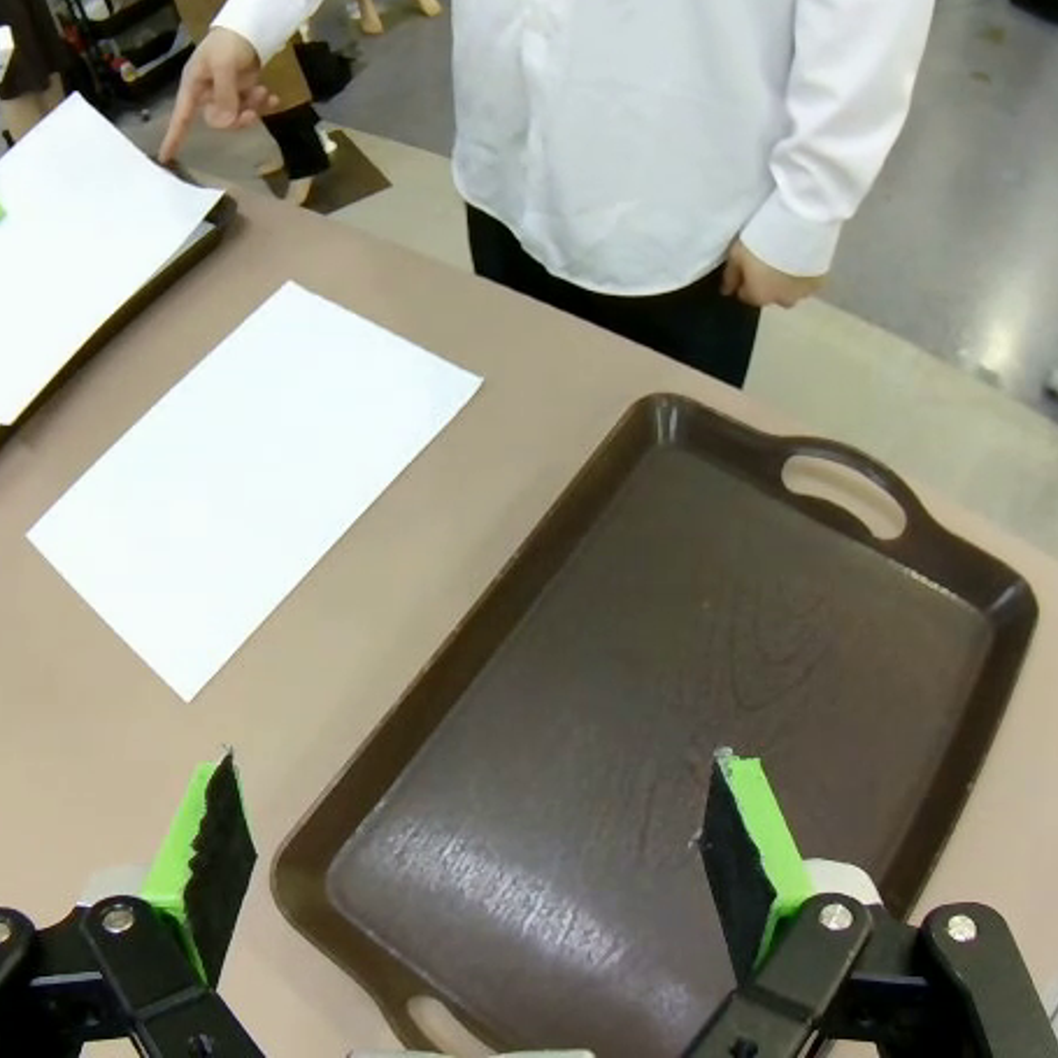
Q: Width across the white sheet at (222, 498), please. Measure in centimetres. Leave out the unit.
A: 30.6
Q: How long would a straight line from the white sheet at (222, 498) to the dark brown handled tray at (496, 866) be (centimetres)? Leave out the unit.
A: 33.3
